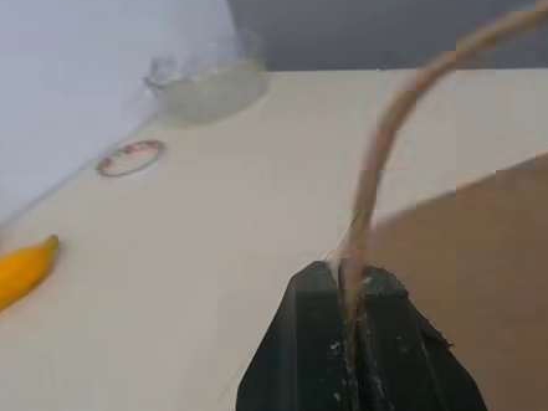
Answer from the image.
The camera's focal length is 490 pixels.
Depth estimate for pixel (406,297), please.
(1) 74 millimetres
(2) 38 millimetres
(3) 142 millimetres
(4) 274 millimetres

1

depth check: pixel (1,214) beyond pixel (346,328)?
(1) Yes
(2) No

1

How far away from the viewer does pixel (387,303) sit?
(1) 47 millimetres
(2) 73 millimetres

2

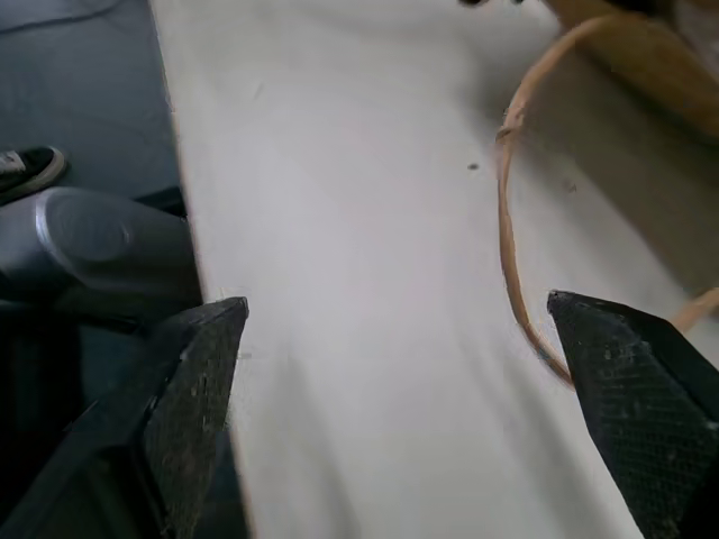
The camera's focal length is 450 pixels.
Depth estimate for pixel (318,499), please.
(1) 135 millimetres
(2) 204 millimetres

1

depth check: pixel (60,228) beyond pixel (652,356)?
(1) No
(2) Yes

2

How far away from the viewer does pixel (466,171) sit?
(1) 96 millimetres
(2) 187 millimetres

2

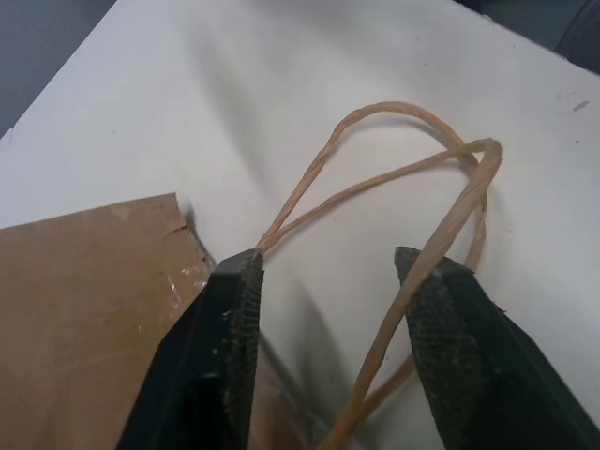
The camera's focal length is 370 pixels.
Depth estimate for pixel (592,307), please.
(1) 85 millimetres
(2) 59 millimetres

1

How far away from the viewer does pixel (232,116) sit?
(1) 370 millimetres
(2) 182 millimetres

2

